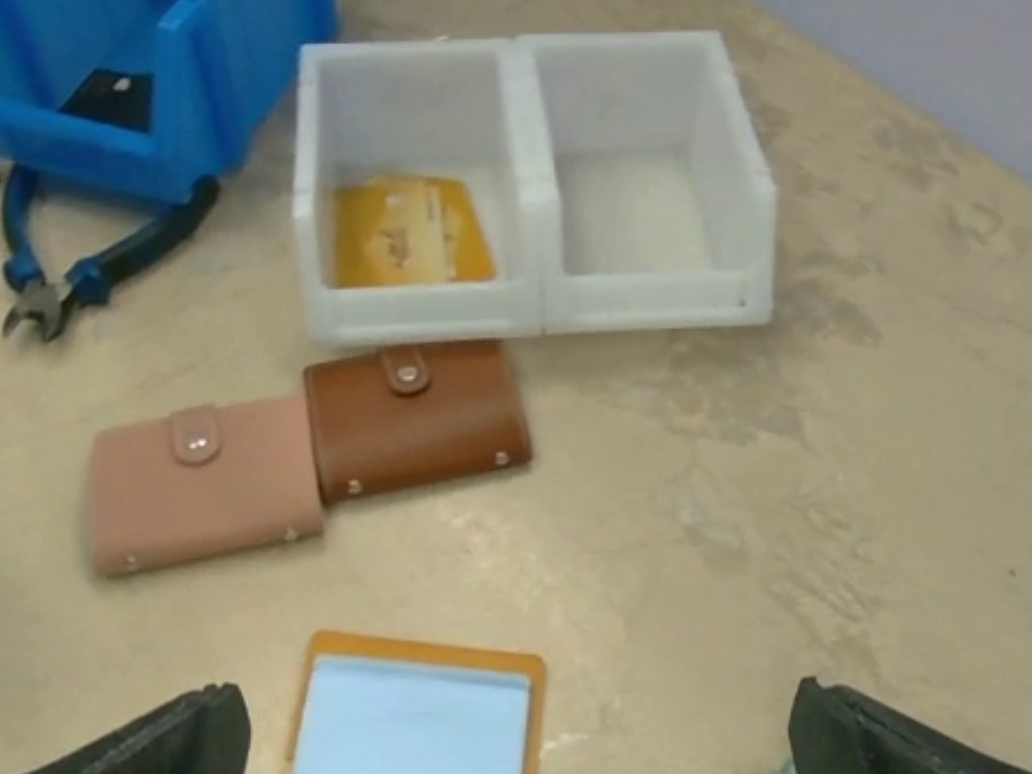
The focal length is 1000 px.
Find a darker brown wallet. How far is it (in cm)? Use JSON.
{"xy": [417, 405], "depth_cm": 50.2}
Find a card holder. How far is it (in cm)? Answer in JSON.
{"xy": [201, 474], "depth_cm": 47.1}
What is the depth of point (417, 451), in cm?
48.9
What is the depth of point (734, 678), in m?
0.45
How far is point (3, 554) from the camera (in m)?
0.47
